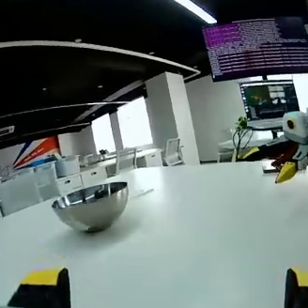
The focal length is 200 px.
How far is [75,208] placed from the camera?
1.229 ft

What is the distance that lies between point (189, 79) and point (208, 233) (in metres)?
5.461

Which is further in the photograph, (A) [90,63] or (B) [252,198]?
(A) [90,63]

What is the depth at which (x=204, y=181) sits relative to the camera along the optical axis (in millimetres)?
698

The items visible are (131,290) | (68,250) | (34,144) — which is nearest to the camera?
(131,290)

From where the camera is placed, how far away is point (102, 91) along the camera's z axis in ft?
17.104

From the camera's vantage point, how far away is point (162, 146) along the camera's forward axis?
16.193ft

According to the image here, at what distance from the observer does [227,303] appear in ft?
0.506

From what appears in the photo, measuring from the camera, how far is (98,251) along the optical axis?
342 mm

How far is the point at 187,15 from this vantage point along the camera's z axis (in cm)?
261.6

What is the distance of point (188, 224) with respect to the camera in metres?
0.380

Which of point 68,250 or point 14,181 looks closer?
point 68,250

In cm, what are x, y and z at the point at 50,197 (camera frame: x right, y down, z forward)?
(-77.1, 29.3, 128.9)

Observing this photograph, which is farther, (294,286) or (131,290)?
(131,290)

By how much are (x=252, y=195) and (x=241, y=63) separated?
783 millimetres

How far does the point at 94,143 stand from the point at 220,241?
6600 mm

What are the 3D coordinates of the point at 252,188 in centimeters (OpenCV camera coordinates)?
(27.7, 9.3, 50.7)

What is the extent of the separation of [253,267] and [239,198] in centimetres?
27.5

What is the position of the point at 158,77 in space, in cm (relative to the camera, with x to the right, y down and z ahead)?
(6.4, -188.6, 463.7)

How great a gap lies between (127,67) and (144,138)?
7.237 ft

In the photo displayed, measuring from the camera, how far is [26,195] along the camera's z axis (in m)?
1.213

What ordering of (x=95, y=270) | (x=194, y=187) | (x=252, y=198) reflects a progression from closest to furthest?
(x=95, y=270) → (x=252, y=198) → (x=194, y=187)

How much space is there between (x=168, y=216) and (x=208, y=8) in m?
2.959
